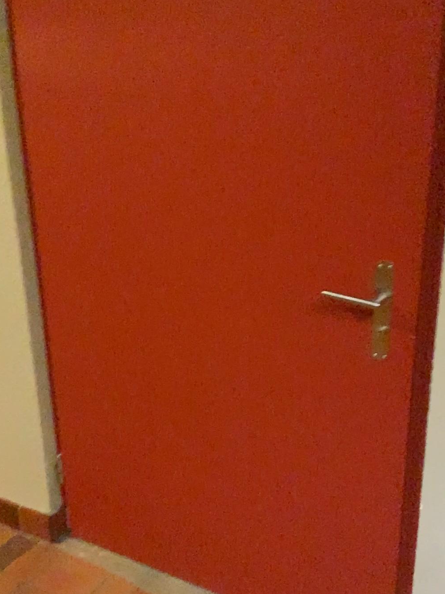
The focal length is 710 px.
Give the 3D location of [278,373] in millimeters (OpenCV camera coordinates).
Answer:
(141, 192, 1760)

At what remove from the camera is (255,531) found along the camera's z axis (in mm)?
1950

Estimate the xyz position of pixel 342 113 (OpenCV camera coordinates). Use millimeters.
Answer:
(250, -382, 1490)

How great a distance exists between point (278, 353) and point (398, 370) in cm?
30

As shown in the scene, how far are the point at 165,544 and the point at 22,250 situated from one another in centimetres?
99

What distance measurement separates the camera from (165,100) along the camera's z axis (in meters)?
1.70

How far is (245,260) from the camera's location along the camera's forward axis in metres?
1.72

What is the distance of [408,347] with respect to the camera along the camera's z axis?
1570 millimetres

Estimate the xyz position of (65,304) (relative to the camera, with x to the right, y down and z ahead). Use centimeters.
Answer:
(-46, 2, 208)

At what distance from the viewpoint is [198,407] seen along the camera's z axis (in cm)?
193

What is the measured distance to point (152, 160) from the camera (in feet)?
5.82

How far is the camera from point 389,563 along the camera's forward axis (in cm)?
175

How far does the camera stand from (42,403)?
7.32 ft

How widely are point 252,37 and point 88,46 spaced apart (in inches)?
18.2

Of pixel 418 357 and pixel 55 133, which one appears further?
pixel 55 133

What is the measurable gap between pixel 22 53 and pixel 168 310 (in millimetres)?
781

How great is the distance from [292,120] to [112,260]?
657mm

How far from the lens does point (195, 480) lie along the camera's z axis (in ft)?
6.62

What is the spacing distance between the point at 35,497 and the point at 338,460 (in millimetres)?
1146

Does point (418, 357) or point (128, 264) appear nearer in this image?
point (418, 357)
